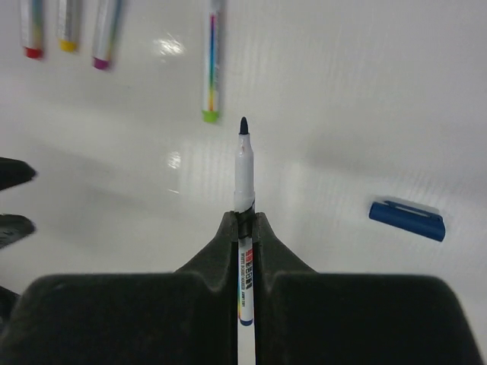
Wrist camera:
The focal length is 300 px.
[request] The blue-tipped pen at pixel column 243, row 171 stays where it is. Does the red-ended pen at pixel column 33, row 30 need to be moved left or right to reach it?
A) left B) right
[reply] B
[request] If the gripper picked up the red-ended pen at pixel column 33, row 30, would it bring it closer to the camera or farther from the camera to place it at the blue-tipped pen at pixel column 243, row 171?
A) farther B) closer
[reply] B
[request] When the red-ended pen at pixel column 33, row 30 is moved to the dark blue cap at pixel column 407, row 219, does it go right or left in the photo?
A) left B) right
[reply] B
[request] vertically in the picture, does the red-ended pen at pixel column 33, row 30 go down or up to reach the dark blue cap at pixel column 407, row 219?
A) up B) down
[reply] B
